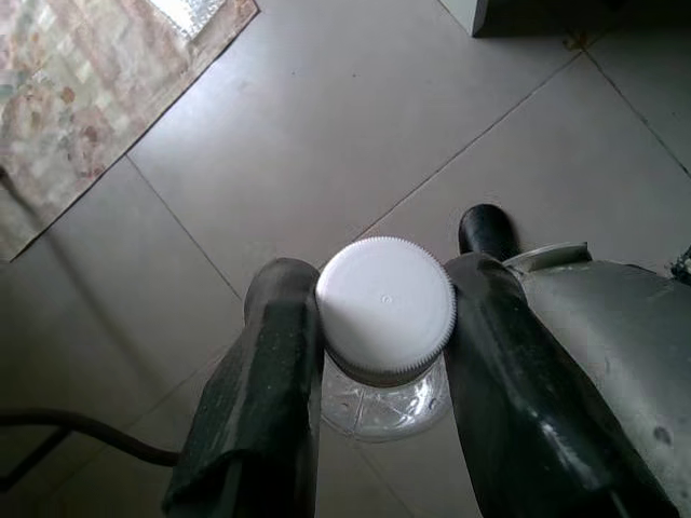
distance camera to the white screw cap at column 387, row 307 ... 8 cm
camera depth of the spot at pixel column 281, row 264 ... 10 cm
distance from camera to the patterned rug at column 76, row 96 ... 70 cm
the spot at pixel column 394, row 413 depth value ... 12 cm
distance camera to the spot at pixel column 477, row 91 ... 58 cm
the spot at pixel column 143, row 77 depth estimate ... 67 cm
